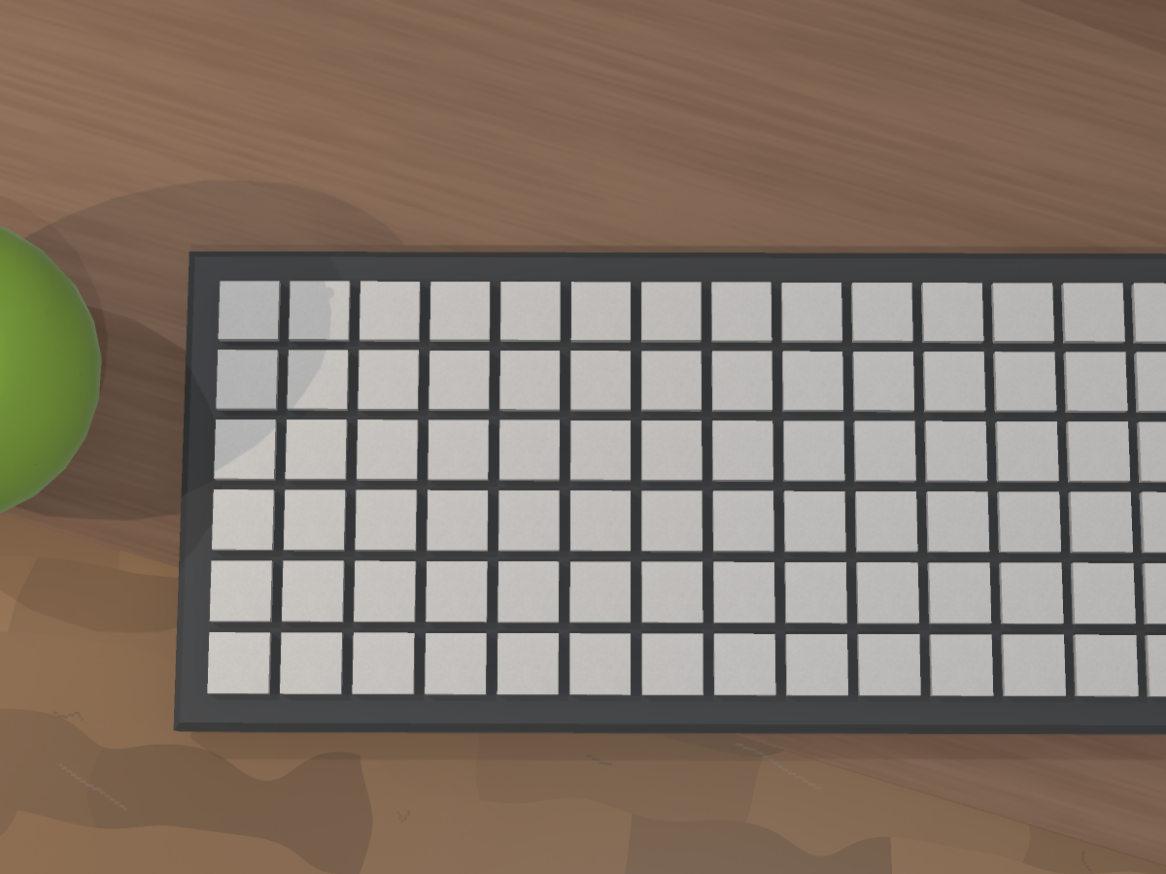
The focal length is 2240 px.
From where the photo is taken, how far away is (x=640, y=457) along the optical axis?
0.599m

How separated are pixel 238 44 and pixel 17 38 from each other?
6.3 cm

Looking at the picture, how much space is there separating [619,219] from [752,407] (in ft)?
0.225

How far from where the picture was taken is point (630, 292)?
60.4 cm

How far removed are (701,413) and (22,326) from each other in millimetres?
178

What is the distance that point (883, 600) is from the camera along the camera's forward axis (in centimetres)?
59.0

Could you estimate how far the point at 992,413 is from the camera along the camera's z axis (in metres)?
0.601

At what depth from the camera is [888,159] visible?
24.70 inches

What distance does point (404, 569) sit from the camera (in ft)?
1.941

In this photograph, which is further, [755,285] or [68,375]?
[755,285]

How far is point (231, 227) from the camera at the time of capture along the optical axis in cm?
62.5

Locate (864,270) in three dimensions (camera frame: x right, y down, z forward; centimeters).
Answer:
(7.6, -4.5, 60.8)

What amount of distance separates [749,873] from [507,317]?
0.162m

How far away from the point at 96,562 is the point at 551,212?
6.23 inches

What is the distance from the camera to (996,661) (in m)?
0.590

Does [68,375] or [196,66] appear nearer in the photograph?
[68,375]

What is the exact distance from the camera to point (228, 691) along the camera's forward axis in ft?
1.923

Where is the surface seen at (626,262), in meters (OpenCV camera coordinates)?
(0.012, -0.047, 0.608)

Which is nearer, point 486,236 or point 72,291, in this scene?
point 72,291

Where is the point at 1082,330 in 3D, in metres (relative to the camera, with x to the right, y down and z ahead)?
(0.135, -0.029, 0.602)

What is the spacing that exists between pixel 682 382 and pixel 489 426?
53mm
